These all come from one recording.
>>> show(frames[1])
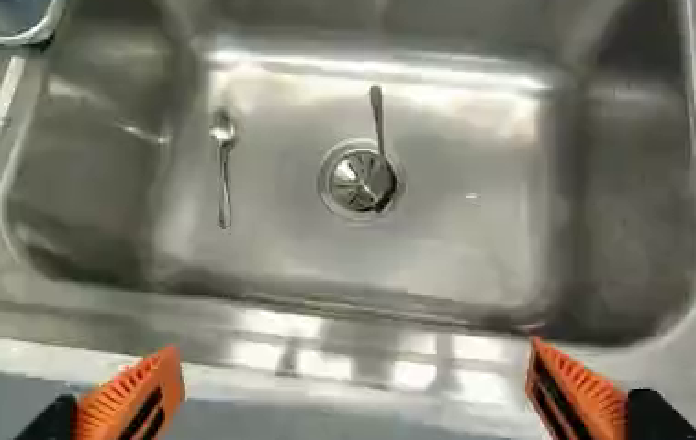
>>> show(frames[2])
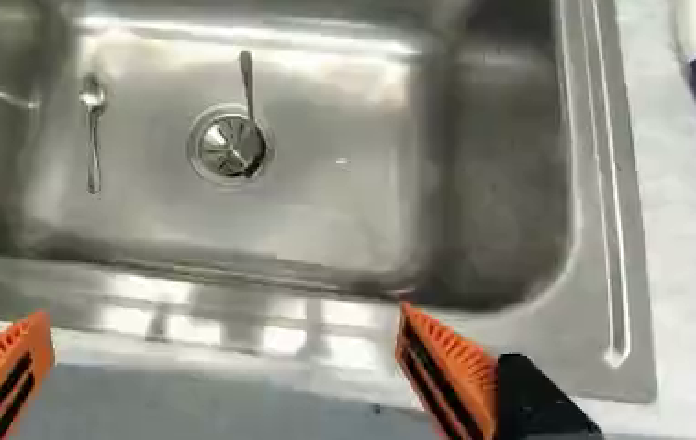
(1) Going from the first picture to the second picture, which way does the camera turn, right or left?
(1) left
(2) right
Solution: (2) right
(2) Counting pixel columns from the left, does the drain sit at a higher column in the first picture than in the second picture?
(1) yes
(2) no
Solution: (1) yes
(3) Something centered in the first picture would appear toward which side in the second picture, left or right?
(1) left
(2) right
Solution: (1) left
